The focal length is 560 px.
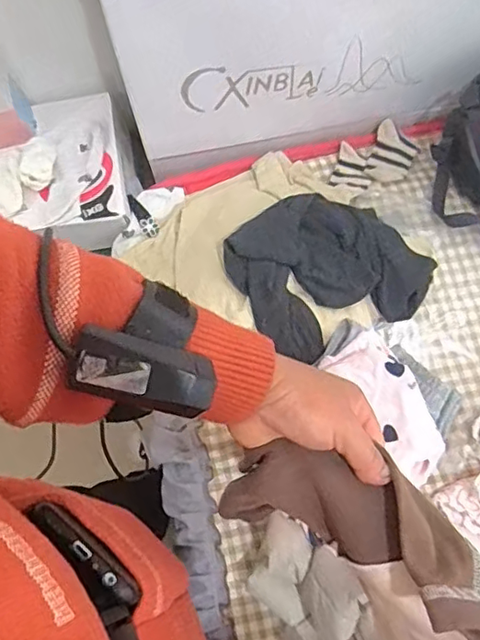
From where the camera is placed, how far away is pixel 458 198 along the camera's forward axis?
0.841 m

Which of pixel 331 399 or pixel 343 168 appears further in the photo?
pixel 343 168

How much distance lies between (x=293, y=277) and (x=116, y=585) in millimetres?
527

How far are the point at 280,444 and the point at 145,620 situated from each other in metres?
0.129

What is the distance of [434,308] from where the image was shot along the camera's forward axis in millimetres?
798

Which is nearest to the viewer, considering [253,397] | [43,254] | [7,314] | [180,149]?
[7,314]

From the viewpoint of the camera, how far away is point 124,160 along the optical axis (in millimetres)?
854

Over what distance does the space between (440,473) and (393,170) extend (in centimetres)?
45.0

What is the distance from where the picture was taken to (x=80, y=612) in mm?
230

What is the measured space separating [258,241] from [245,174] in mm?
171

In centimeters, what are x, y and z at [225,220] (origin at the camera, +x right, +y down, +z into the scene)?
(-2.1, -14.8, 83.0)

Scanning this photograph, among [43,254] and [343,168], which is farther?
[343,168]

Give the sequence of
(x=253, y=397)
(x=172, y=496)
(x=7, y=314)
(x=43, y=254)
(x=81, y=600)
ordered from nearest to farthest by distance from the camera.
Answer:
(x=81, y=600) → (x=7, y=314) → (x=43, y=254) → (x=253, y=397) → (x=172, y=496)

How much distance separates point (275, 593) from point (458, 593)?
0.359 metres

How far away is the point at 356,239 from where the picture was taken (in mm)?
785

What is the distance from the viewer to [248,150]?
87.5cm

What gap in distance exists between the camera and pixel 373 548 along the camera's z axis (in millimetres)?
370

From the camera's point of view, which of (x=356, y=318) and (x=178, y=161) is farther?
(x=178, y=161)

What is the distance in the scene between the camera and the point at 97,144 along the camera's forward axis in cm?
84.0

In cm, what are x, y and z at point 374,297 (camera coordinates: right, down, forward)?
(18.2, -3.1, 75.6)

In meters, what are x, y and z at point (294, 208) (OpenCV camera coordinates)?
(0.077, -0.157, 0.785)

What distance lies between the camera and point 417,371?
0.721m

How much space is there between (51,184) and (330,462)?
64.0 cm
